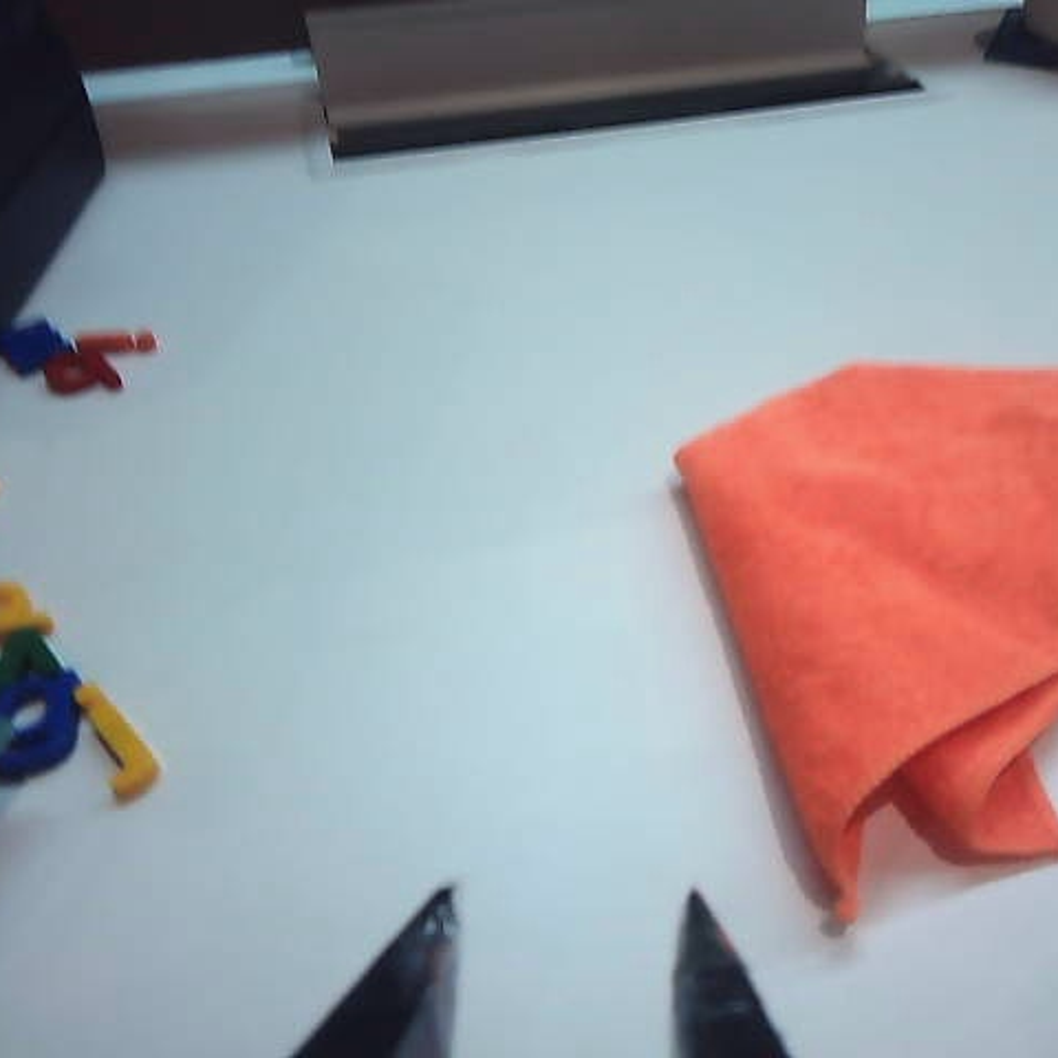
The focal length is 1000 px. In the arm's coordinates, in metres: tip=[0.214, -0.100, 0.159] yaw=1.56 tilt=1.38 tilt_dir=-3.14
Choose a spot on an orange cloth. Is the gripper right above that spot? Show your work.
Orange cloth: at (942, 541)
Where the gripper would land: below the image
Offset right in the image ≈ 0.086 m
Offset up in the image ≈ 0.184 m
Image right, in the arm's axes = (cos(yaw), sin(yaw)) = (cos(1.56), sin(1.56)) = (0.011, 1.000)
Image up, in the arm's axes = (-sin(yaw), cos(yaw)) = (-1.000, 0.011)
Move = offset right × image right + offset up × image up = 0.086 × (0.011, 1.000) + 0.184 × (-1.000, 0.011) = (-0.183, 0.088) m
New position = tip + move = (0.214, -0.100) + (-0.183, 0.088) = (0.031, -0.012) m
Length of the move = √((-0.183)² + 0.088²) = 0.203 m
Lined up (within 0.02 m)? 0.203 ≥ 0.02, so no
